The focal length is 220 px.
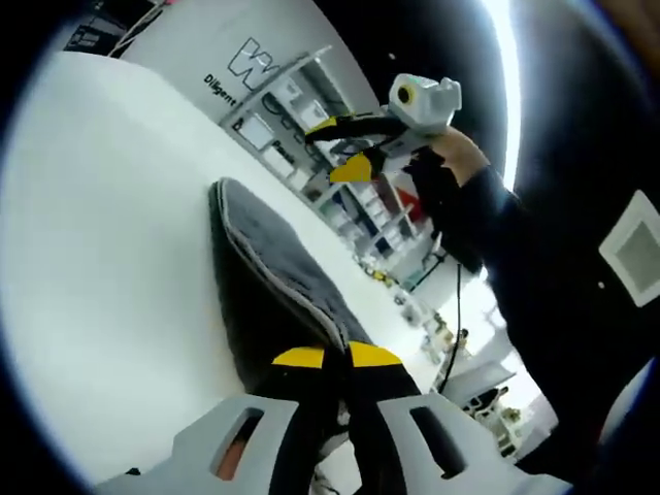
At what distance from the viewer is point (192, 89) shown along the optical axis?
152.9 centimetres

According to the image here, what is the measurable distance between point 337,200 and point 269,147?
1.751 metres

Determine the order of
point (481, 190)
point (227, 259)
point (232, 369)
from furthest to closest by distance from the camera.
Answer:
point (481, 190) > point (227, 259) > point (232, 369)

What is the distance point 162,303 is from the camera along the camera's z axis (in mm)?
93

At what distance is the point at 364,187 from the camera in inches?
121.98

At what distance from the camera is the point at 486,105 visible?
1.674 m

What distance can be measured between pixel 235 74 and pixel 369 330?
8.969ft

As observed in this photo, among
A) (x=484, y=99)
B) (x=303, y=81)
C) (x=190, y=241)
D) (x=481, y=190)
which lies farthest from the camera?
(x=303, y=81)

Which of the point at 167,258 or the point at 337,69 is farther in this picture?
the point at 337,69

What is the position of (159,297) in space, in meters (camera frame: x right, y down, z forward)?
(-0.101, 0.029, 0.094)

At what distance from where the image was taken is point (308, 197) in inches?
133.06

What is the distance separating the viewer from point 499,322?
13.785 ft

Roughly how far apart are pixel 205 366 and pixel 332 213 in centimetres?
329.5

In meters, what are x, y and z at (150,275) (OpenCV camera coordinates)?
(-0.111, 0.017, 0.097)

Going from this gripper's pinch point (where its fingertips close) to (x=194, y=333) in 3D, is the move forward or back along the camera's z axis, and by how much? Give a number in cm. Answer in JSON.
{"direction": "back", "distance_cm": 2.4}

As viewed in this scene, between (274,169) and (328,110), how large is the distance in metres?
1.109

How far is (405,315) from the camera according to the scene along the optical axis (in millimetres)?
1147

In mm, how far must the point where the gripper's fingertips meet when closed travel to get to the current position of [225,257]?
128

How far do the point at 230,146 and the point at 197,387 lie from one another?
0.803m

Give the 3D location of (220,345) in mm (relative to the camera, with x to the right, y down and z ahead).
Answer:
(-69, 60, 111)

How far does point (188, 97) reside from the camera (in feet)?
5.130

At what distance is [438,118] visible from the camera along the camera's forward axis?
0.207m

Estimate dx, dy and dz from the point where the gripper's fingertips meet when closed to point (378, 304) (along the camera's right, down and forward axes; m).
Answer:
(0.159, 0.151, 0.622)

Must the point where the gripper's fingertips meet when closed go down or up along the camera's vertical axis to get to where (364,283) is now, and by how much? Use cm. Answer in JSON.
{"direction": "down", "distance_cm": 9.1}

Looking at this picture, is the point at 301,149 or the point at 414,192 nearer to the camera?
the point at 301,149

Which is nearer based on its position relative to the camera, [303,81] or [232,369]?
[232,369]

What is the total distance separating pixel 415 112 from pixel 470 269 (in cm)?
610.0
